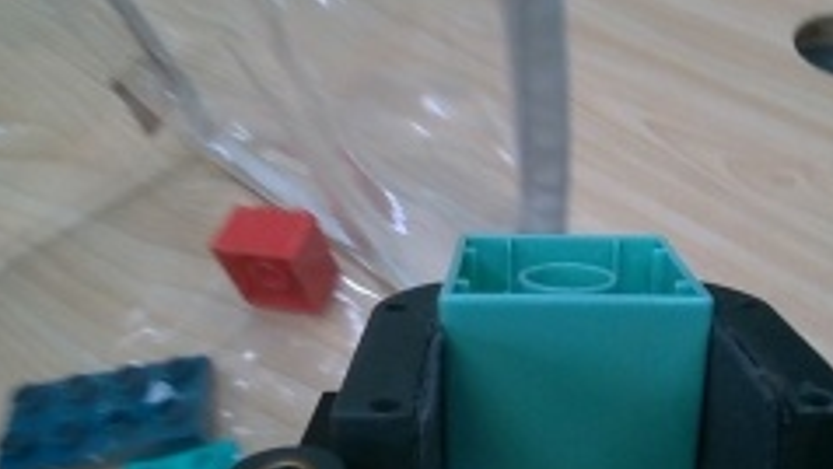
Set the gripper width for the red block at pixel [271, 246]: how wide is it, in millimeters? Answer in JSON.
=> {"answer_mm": 40}
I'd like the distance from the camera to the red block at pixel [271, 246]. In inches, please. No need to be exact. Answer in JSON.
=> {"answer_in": 10}
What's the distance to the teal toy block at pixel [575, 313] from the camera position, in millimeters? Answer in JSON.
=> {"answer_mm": 88}
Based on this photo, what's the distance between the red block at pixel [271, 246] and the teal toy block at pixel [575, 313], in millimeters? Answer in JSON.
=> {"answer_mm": 177}
